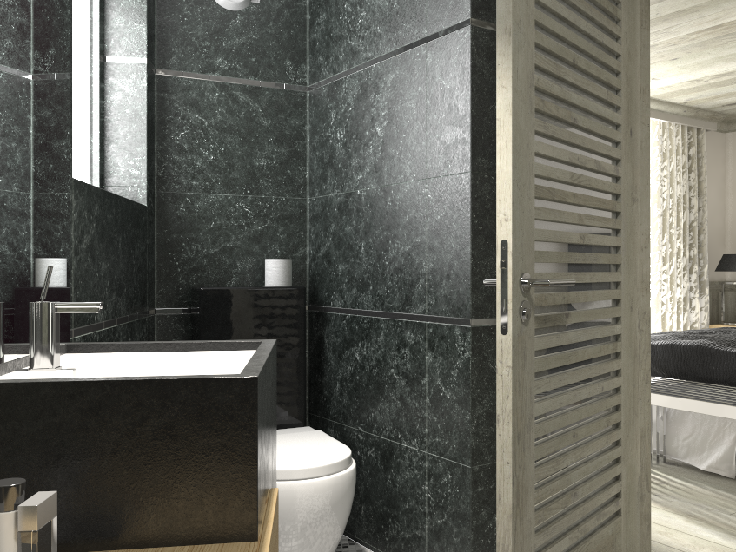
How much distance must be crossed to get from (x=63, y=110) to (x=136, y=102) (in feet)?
4.40

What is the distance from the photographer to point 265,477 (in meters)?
1.76

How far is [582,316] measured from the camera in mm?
2489

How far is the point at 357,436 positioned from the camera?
353cm

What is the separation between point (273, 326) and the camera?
3644 mm

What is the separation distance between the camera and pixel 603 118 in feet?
8.73

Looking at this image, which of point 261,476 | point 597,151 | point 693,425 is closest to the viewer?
point 261,476

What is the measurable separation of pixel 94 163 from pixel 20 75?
1.58m

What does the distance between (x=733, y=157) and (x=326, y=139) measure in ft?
17.9

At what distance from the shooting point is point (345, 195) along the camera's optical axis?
11.9 ft

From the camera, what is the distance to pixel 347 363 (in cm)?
361

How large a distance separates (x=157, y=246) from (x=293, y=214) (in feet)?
2.20

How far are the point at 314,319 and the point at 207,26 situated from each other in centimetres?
152

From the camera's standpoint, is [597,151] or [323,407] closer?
[597,151]

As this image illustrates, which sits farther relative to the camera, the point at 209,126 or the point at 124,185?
the point at 209,126

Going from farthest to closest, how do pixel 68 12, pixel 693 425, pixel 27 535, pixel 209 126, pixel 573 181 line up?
pixel 27 535
pixel 693 425
pixel 209 126
pixel 573 181
pixel 68 12

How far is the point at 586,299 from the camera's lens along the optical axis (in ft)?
8.23

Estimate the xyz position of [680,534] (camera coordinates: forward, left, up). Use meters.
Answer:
(3.49, -1.48, -1.23)

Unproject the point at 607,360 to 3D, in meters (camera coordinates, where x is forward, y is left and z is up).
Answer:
(2.72, -0.88, -0.31)

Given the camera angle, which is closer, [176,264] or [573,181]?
[573,181]

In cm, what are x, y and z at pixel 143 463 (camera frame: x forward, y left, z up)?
(151, 42, -36)

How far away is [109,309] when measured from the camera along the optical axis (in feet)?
9.45

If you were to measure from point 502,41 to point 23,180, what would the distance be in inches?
50.8
